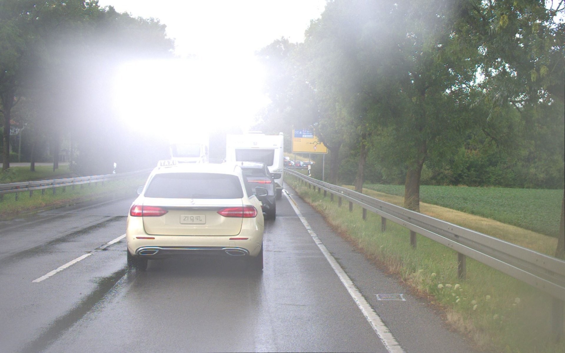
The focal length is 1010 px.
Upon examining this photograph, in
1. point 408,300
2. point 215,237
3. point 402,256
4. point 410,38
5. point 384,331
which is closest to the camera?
point 384,331

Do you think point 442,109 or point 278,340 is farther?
point 442,109

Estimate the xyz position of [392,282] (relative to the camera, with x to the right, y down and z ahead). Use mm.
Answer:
(1395, 1360, 12618)

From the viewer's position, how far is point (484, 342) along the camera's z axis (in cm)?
818

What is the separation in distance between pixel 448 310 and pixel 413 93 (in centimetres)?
2390

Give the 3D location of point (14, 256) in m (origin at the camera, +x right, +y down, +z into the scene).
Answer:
(-4.12, 1.28, 15.58)

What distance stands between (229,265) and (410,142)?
22.3 meters

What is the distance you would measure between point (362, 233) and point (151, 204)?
7.62m

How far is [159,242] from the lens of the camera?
1257 cm

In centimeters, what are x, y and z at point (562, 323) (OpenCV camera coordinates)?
(257, 136, 918)

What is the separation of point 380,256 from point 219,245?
13.1 feet

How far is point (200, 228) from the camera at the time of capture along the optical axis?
12.7 meters

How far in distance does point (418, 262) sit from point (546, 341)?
18.1 ft

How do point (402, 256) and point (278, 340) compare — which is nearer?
point (278, 340)

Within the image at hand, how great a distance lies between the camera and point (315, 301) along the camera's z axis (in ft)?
36.2

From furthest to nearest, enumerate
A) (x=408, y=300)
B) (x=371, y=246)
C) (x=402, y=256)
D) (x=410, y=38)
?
(x=410, y=38) → (x=371, y=246) → (x=402, y=256) → (x=408, y=300)

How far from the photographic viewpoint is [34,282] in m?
12.2

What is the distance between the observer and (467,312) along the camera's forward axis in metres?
9.51

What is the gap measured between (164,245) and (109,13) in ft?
176

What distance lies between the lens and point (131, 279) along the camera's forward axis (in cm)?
1272

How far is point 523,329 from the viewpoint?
27.4 ft

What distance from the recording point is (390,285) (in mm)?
12147

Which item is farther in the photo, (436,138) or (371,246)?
(436,138)
